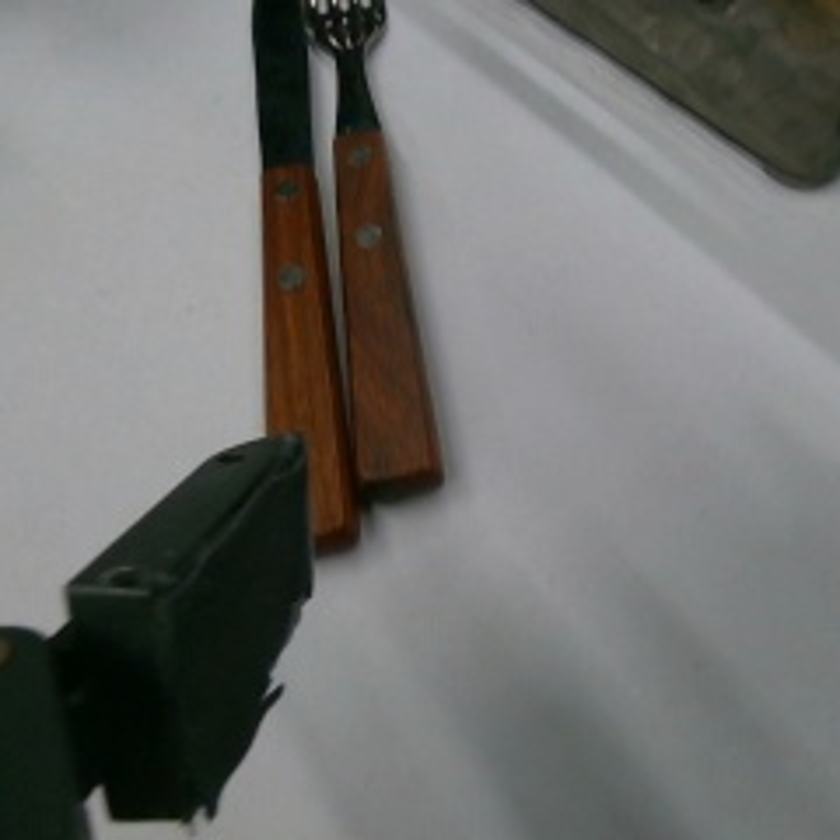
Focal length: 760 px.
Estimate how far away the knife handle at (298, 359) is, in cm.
15.2
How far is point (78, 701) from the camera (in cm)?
6.2
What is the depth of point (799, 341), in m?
0.163
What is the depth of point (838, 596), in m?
0.136
